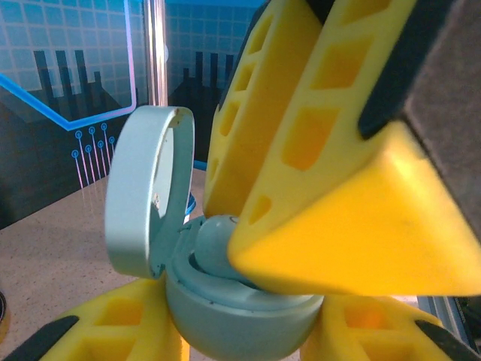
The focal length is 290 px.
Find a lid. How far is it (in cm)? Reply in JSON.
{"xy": [151, 171], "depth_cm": 5.7}
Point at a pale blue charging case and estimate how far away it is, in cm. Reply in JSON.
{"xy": [231, 320], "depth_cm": 5.6}
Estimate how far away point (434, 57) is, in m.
0.029
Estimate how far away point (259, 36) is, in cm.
8.1
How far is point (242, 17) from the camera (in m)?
0.681
